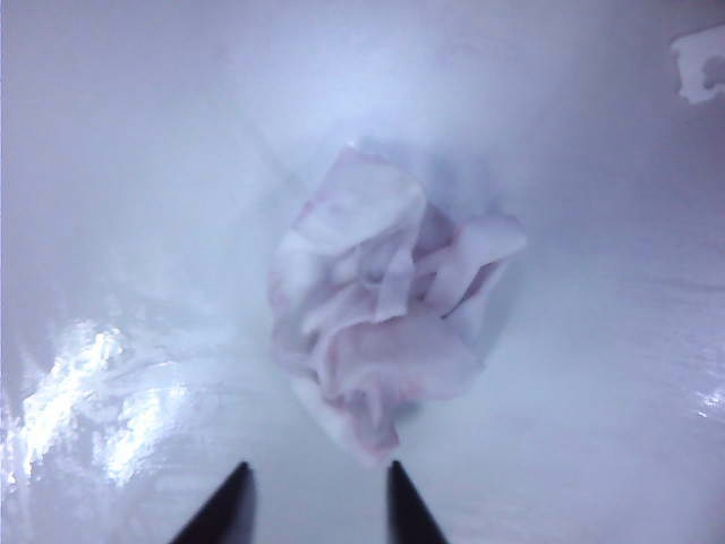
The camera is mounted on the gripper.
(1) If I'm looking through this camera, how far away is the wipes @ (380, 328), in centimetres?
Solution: approximately 18.5 centimetres
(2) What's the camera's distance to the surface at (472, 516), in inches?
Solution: approximately 7.6 inches
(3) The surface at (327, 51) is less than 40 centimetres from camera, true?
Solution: yes
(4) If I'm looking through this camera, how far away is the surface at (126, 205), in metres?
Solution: approximately 0.185 metres
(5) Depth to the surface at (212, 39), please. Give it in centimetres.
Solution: approximately 17.5 centimetres
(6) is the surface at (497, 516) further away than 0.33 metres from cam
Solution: no
